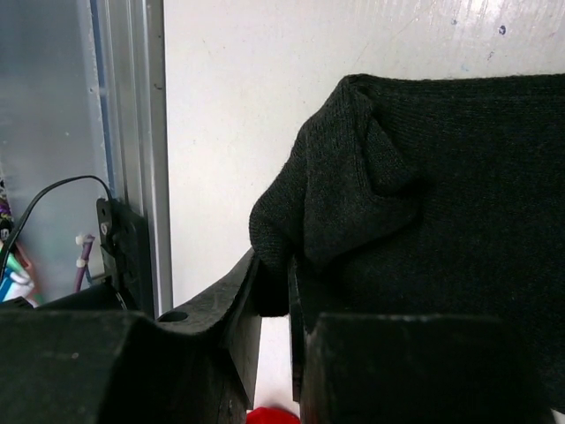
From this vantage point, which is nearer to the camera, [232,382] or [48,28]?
[232,382]

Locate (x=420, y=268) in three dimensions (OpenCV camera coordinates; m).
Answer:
(0.042, 0.019, 0.112)

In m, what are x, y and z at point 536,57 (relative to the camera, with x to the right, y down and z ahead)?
(0.064, -0.039, 0.089)

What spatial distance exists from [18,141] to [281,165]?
0.471 metres

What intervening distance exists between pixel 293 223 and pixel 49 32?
0.310 metres

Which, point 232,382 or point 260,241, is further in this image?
point 260,241

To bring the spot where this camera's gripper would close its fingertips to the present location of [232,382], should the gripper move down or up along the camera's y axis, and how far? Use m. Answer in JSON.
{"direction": "down", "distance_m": 0.018}

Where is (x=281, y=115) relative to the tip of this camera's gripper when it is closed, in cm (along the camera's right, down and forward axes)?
(0.2, -6.0, 0.1)

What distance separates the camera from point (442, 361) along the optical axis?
0.101 feet

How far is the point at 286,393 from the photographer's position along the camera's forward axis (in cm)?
19.5

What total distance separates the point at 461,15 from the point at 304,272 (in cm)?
8.8

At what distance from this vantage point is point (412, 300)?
0.116 metres

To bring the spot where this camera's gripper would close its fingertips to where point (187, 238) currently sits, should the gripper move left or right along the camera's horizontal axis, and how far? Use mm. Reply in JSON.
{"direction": "left", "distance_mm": 61}

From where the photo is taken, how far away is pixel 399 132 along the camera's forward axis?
0.106 meters

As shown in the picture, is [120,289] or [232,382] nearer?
[232,382]

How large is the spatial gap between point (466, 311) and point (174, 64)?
0.185m

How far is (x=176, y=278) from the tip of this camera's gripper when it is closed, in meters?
0.130

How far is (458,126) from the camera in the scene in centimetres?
9.8

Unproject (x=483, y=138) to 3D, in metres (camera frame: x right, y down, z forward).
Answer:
(0.053, -0.020, 0.095)

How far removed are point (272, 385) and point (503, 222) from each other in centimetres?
16.1

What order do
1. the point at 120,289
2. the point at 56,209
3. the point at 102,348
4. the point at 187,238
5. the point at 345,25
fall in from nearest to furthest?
the point at 102,348, the point at 345,25, the point at 187,238, the point at 120,289, the point at 56,209

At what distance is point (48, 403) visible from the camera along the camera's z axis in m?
0.029

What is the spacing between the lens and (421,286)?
0.113m

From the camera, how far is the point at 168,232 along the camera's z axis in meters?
0.246

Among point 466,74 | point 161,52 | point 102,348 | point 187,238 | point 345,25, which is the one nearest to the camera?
point 102,348

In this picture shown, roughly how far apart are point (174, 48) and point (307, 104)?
9.7cm

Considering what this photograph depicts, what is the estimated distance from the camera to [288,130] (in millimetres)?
149
